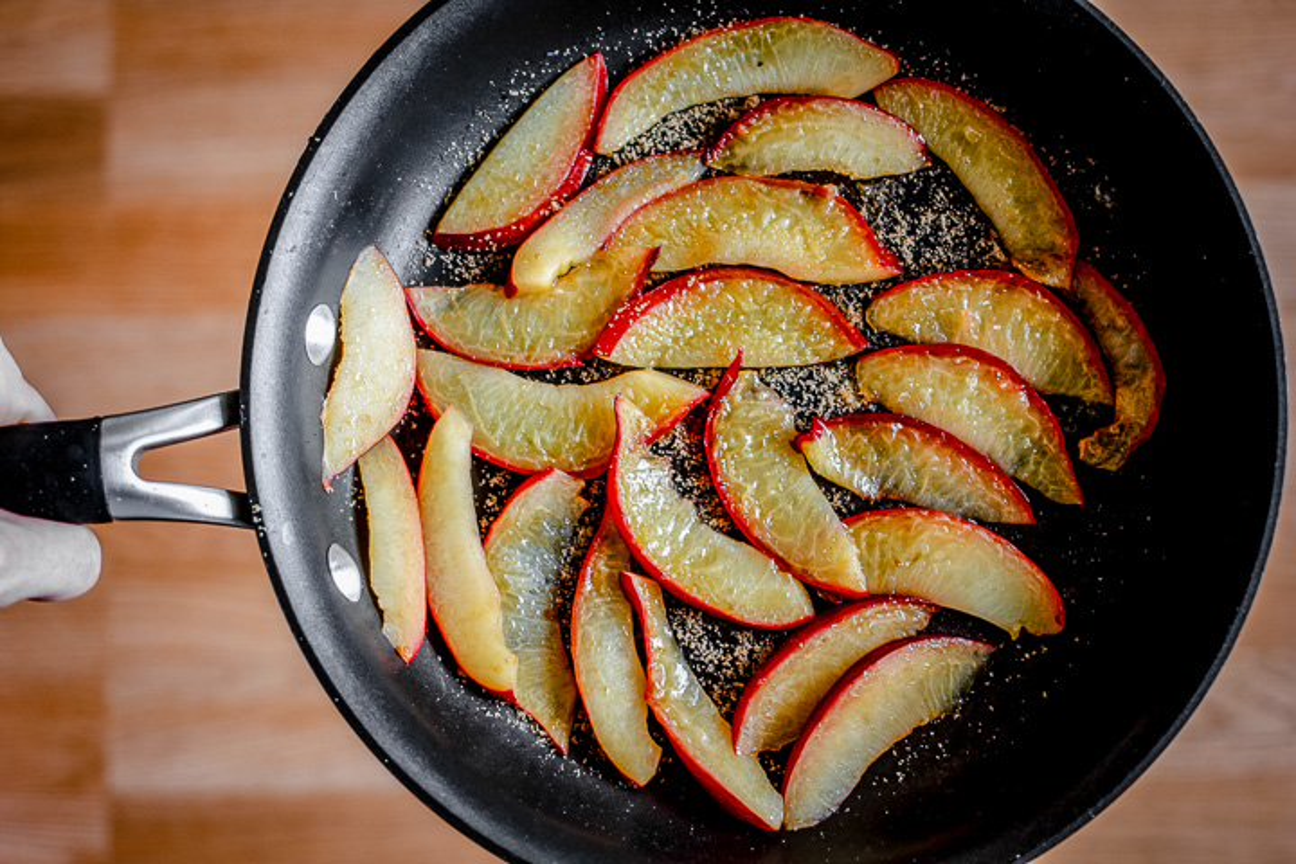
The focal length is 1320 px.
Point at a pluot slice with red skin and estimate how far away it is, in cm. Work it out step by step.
Position in the image: (742, 71)
Opposite edges: (609, 99), (890, 53)
Size in the image = sqrt((890 - 609)^2 + (99 - 53)^2) = 285 px
Actual size: about 6.8 cm
Depth = focal length * actual size / size in the image = 1320 * 6.8 / 285 = 31.5 cm
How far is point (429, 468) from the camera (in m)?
0.305
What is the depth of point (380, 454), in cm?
30.9
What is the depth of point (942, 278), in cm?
30.9
